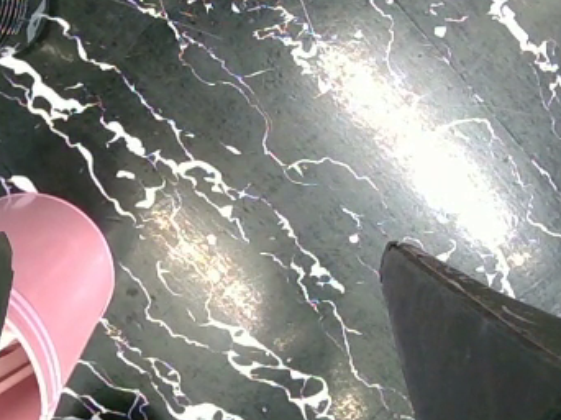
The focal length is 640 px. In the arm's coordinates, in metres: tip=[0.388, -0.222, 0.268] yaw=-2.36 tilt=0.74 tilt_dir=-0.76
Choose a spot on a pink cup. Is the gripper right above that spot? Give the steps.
Pink cup: pixel (50, 297)
Where the gripper would land: (215, 150)
Offset right in the picture ≈ -0.076 m
Offset up in the picture ≈ -0.061 m
Picture right, in the arm's axes = (cos(yaw), sin(yaw)) = (cos(-2.36), sin(-2.36)) = (-0.710, -0.704)
Picture up, in the arm's axes = (-sin(yaw), cos(yaw)) = (0.704, -0.710)
Move = offset right × picture right + offset up × picture up = -0.076 × (-0.710, -0.704) + (-0.061) × (0.704, -0.710) = (0.011, 0.097) m
Goal = tip + move = (0.388, -0.222) + (0.011, 0.097) = (0.399, -0.125) m
Distance to move = √(0.011² + 0.097²) = 0.098 m
Lined up (within 0.02 m)? 0.098 ≥ 0.02, so no
